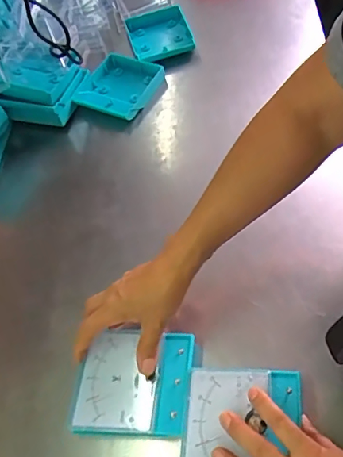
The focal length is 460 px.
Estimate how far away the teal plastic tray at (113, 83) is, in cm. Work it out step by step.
Edges: (86, 75), (154, 96)
True span ~ 11.7 cm
Apparent span = sqrt((154 - 86)**2 + (96 - 75)**2) = 71 px
Depth = focal length * true span / apparent span = 460 * 11.7 / 71 = 75.8 cm
